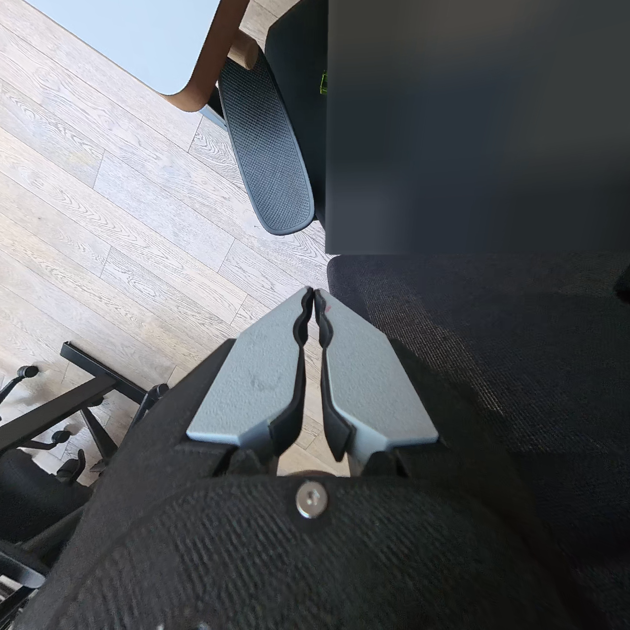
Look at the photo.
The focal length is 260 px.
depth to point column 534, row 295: 7.2 in
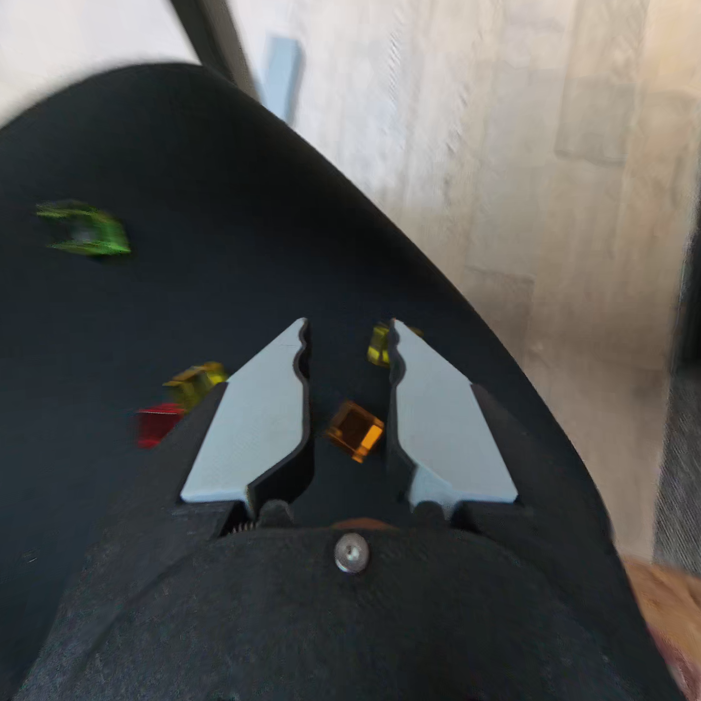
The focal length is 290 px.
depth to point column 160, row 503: 2.4 in
